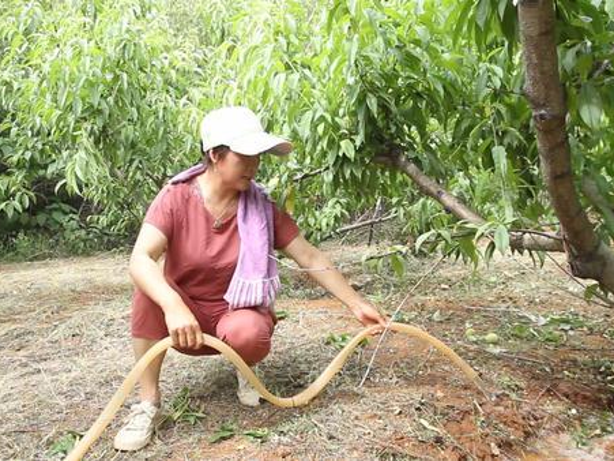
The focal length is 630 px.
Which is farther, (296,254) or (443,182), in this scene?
(443,182)

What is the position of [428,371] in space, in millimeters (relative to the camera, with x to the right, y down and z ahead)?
(428, 498, 2229)

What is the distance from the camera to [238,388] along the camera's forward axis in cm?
208

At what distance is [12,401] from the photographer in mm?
2093

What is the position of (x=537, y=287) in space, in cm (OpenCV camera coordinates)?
(140, 34, 386)

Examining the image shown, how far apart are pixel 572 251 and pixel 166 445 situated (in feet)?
4.00

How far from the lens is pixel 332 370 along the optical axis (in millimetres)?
1919

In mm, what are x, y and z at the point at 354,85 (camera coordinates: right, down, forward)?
(145, -444, 1923)

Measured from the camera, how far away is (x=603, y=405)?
2.12m

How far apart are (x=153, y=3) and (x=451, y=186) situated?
6.59 ft

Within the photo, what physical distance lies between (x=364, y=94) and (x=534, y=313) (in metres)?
1.80

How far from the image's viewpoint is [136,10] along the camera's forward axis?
3.22m

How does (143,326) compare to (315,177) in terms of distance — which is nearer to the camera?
(143,326)

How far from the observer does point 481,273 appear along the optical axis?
4333mm

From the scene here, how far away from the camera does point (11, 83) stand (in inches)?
171

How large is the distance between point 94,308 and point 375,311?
2.19m

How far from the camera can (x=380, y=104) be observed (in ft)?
6.69

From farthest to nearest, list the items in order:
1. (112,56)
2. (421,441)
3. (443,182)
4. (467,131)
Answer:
(112,56) > (443,182) > (467,131) > (421,441)

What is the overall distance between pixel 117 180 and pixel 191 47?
108 centimetres

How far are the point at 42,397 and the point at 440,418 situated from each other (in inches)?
52.0

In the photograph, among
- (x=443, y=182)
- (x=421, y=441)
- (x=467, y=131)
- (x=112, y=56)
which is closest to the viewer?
(x=421, y=441)

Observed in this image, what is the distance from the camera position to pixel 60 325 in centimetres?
319

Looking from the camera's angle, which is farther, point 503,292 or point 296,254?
point 503,292
